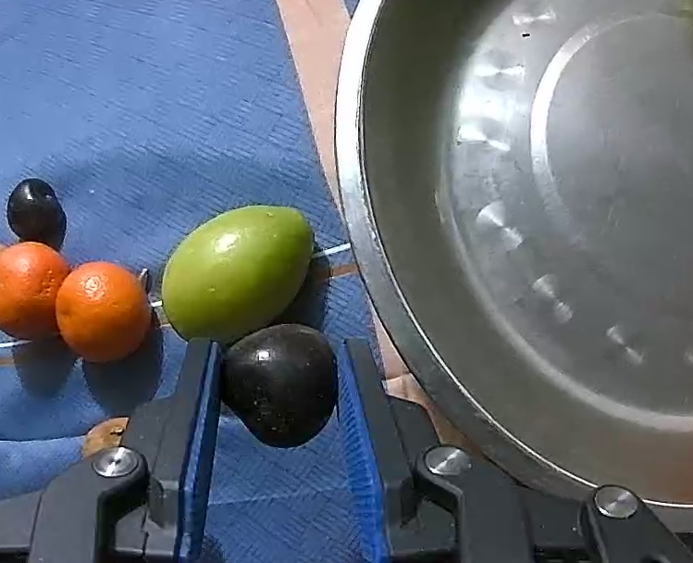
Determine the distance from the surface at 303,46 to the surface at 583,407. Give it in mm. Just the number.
164

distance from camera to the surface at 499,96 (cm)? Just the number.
19.0

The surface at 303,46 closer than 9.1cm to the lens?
no

